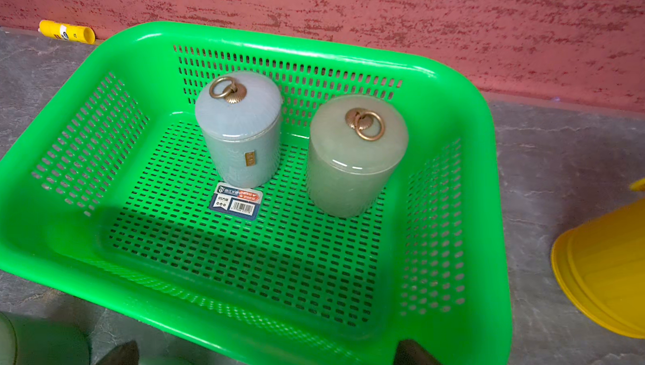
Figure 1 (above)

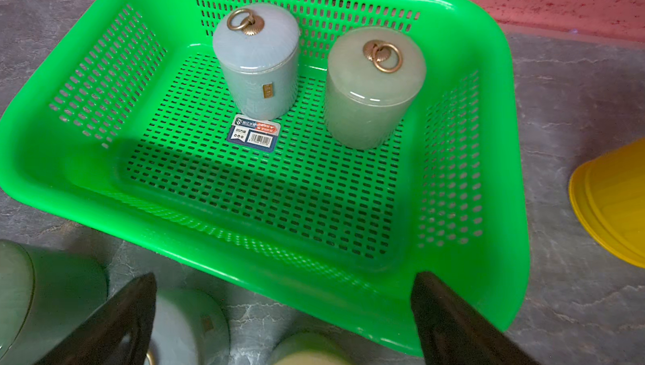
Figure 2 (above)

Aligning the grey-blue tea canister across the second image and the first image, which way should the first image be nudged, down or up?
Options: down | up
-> up
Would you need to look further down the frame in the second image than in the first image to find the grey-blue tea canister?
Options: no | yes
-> no
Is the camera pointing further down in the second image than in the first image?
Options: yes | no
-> yes
